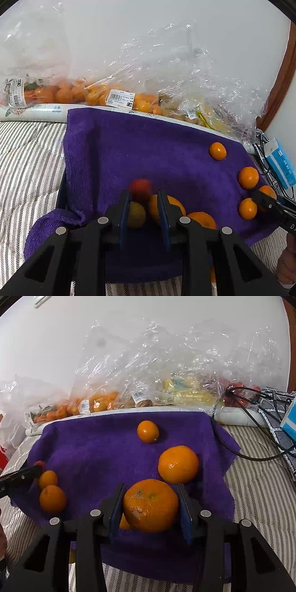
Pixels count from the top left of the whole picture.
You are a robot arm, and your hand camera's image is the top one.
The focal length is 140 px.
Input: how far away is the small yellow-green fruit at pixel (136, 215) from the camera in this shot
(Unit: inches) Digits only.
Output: 4.6
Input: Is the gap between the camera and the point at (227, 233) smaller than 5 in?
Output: Yes.
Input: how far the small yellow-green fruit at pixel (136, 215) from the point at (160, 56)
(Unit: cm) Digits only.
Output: 30.6
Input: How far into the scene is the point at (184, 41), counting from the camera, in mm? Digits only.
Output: 243
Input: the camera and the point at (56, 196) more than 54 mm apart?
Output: Yes.
